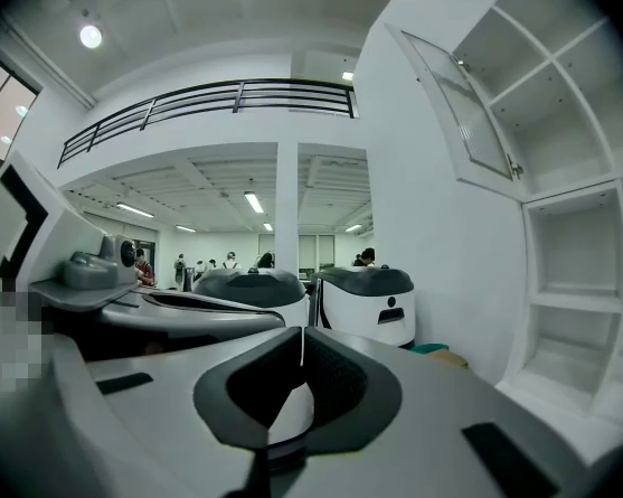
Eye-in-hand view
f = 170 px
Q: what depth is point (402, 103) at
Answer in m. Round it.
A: 1.0 m
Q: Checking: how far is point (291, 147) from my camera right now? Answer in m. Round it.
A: 1.6 m
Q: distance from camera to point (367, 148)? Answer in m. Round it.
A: 1.7 m
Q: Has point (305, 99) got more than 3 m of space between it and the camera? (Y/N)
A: N
